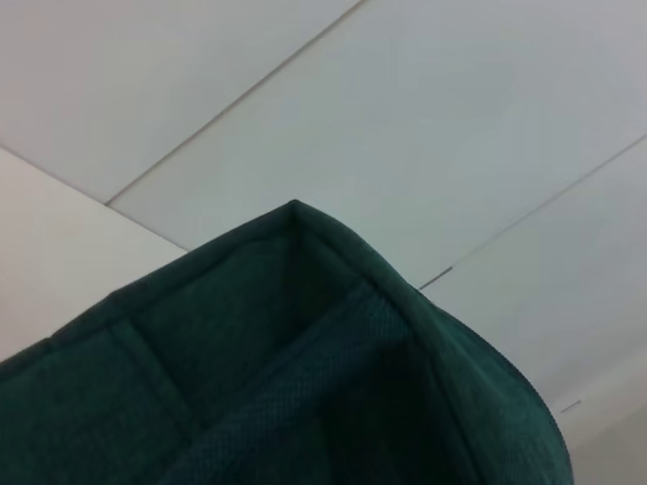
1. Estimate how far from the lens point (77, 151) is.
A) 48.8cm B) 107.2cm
A) 48.8cm
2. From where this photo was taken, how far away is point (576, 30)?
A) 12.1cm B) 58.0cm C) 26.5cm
B) 58.0cm
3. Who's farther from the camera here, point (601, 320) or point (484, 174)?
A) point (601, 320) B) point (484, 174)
A) point (601, 320)
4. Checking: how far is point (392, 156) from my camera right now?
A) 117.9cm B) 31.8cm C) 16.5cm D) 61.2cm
D) 61.2cm
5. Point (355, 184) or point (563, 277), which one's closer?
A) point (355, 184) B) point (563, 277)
A) point (355, 184)
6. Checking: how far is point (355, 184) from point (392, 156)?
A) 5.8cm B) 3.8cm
B) 3.8cm
